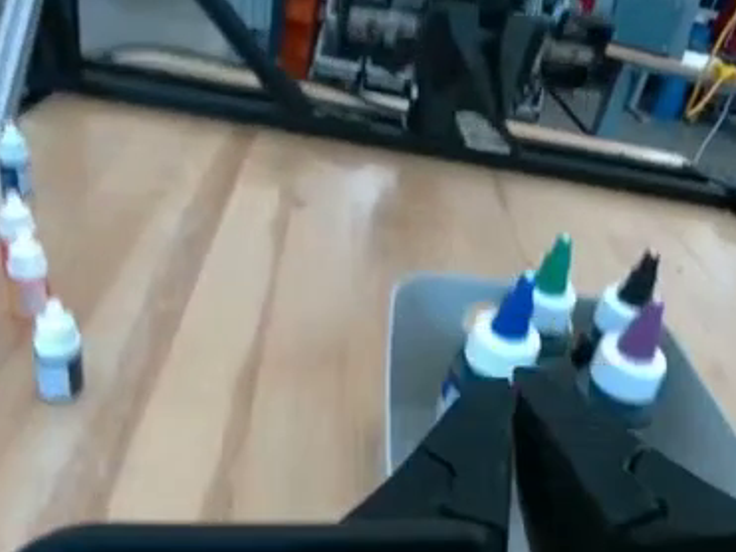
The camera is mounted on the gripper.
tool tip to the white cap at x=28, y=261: 30.4cm
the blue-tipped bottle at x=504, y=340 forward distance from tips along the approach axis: 12.6cm
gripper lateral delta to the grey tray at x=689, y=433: Right by 9.0cm
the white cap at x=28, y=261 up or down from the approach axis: Down
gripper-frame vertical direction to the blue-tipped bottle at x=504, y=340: Down
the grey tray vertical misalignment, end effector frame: Down by 9.8cm
